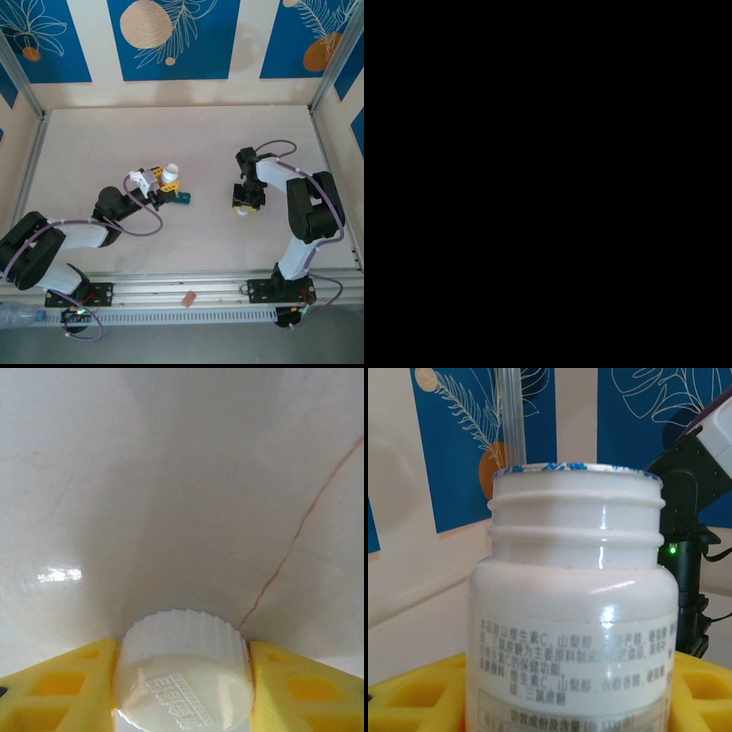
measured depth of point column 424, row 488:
617mm
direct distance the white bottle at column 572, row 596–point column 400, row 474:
616mm
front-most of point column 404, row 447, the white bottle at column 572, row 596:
the white bottle at column 572, row 596
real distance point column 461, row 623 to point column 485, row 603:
520mm
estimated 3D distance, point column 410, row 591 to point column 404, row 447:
284mm
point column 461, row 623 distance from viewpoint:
536mm
